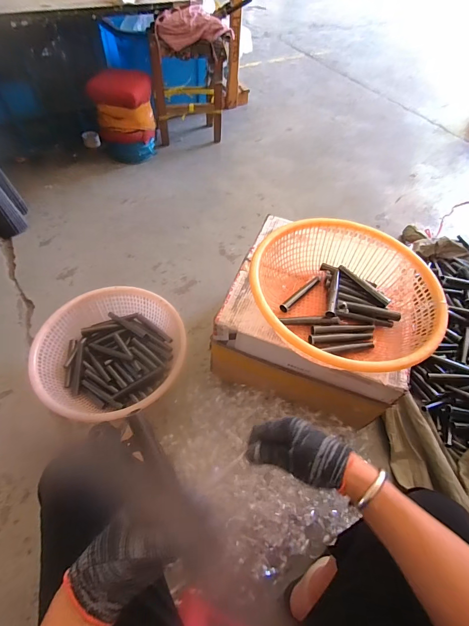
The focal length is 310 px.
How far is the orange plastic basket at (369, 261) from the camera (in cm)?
71.9
